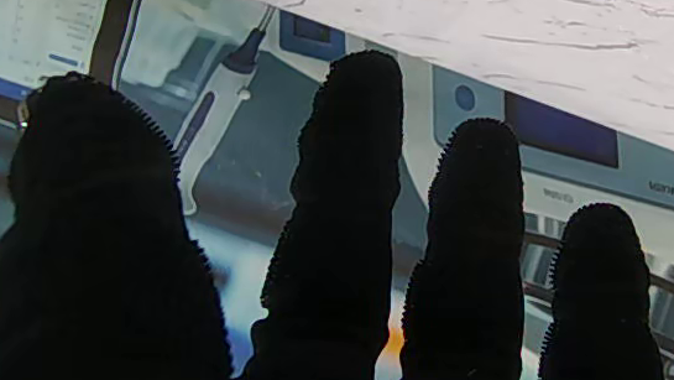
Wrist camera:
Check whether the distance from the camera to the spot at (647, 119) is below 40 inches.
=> yes
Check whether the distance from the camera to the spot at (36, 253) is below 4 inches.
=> yes
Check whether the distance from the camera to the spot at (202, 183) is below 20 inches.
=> no
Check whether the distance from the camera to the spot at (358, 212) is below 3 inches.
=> no
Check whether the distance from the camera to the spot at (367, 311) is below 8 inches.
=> yes
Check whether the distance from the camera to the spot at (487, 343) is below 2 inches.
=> no
